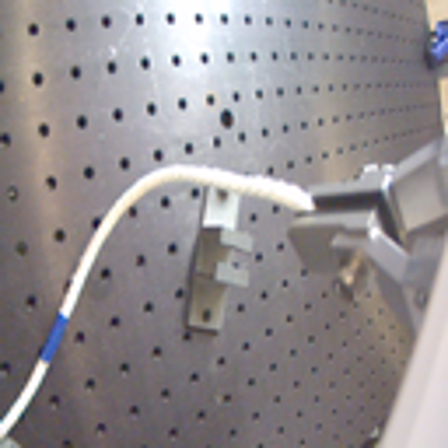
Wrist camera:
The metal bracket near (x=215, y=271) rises 1.1in from the table.
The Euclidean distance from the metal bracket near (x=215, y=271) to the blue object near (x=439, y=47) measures 19.5in.
